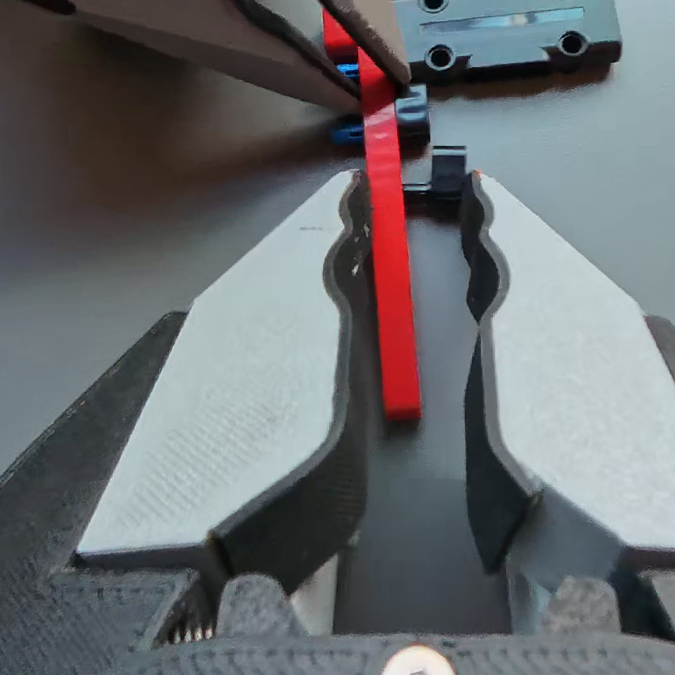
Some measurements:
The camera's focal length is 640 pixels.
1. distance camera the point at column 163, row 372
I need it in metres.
0.090 metres
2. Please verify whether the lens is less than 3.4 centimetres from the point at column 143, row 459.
no
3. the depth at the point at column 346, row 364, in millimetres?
89 millimetres
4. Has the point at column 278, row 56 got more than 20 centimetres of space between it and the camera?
no
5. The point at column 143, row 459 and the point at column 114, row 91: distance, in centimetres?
12.0 centimetres
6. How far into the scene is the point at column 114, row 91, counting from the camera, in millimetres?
164 millimetres
